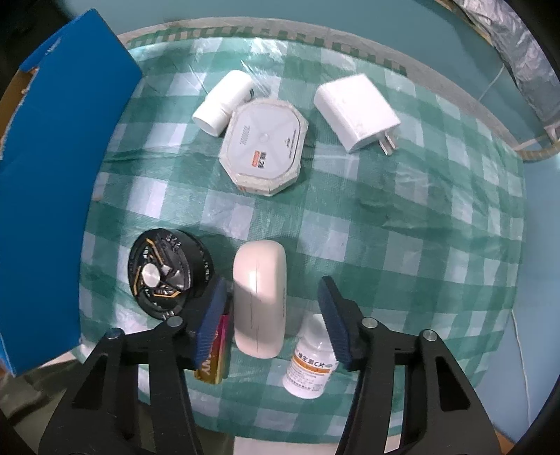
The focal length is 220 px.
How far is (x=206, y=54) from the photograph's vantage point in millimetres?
158

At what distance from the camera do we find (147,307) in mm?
116

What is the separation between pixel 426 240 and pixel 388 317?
7.1 cm

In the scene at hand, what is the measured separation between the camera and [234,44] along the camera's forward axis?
0.158 m

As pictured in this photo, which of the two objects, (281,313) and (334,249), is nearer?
(281,313)

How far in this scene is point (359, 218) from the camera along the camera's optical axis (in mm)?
148

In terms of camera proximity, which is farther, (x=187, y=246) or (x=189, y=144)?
(x=189, y=144)

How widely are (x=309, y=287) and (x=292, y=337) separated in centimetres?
4.0

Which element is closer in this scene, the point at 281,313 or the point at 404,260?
the point at 281,313

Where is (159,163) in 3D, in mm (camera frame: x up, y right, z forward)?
(51, -91, 153)

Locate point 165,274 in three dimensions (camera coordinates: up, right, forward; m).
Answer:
(-0.028, -0.062, 0.113)

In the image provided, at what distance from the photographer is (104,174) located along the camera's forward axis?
6.02 inches

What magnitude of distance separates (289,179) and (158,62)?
20.1cm

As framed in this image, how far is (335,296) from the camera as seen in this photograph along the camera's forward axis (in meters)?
0.094

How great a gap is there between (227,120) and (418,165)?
0.160 meters

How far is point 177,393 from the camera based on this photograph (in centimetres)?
4.1

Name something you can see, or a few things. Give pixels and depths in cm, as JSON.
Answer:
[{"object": "white pill bottle", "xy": [310, 364], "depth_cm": 11.3}, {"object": "white oval case", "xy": [259, 298], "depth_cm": 11.1}, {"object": "white tube", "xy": [224, 101], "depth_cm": 13.1}, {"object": "white charger plug", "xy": [355, 110], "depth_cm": 12.6}, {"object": "black round disc", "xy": [165, 273], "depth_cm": 11.3}, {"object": "green checked cloth", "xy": [385, 227], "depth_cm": 14.8}]

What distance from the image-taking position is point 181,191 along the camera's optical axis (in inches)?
5.96
